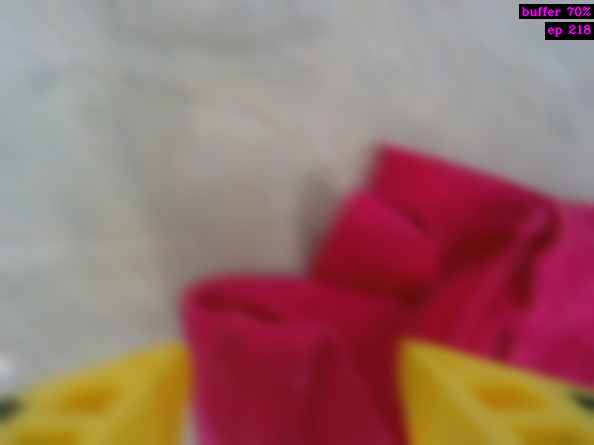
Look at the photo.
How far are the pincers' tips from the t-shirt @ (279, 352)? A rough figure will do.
0.01 meters
